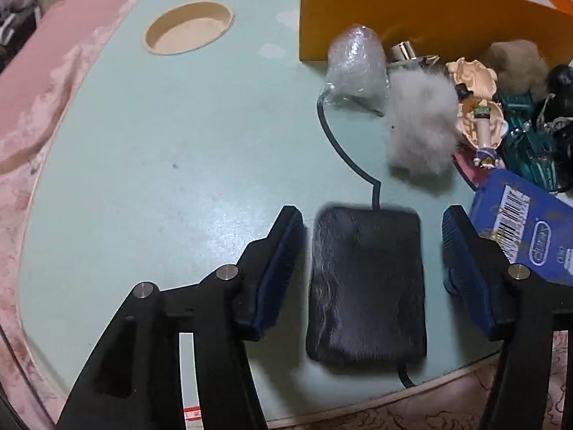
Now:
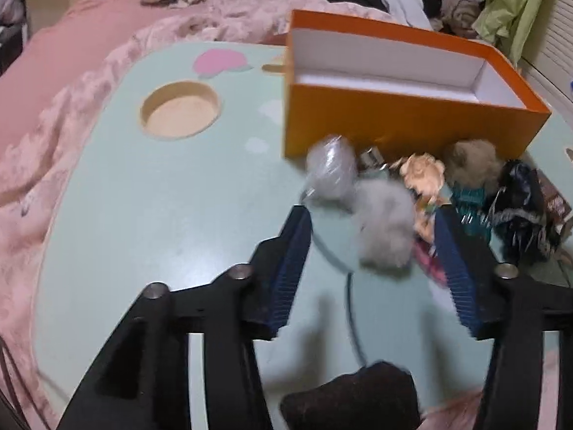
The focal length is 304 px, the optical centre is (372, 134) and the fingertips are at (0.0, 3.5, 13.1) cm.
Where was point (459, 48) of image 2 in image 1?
out of view
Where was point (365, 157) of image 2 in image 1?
[396, 50]
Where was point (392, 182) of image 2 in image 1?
[430, 72]
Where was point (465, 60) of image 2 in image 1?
out of view
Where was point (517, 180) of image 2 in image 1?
[567, 85]
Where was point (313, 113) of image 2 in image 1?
[334, 3]
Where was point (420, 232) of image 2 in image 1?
[463, 136]
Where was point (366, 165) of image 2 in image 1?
[397, 58]
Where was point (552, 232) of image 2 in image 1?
out of view
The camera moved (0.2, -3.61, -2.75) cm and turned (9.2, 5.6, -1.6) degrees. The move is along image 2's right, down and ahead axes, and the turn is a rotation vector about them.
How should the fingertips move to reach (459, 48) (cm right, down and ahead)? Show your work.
Same point in image 1: out of view, so can't triangulate
Estimated depth: about 33.2 cm
Right of the camera: about 10.1 cm
Down from the camera: about -10.0 cm
Offset = (right, down, depth) - fingertips = (10.1, -10.0, 33.2) - (0.0, 3.5, 13.1) = (10.1, -13.5, 20.1) cm
Would closing now pinch that exact spot? no
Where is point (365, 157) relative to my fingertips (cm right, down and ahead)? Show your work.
Same point in image 1: (396, 50)
Lens distortion: small
Without the rotation = (396, 50) rotated by (-9.2, -5.6, 1.6) degrees = (367, 101)
Parallax in y = 101 - 157 = -56 px
Pixels from centre = 101 - 134 = -33 px
Depth = (focal length * move down - pixels from centre * move ahead) / parallax = (304 * (-3.61) - (-33) * (-2.75)) / (-56) = (-1097.44 - 90.75) / (-56) = -1188.19 / (-56) = 21.2 cm
Right of the camera = (x - centre x) * depth / focal length = (365 - 372) * 21.2 / 304 = -0.5 cm
Down from the camera = (y - centre y) * depth / focal length = (157 - 134) * 21.2 / 304 = 1.6 cm
Offset = (right, down, depth) - fingertips = (-0.5, 1.6, 21.2) - (0.0, 3.5, 13.1) = (-0.5, -1.9, 8.1) cm
Would closing now pinch that exact spot? no
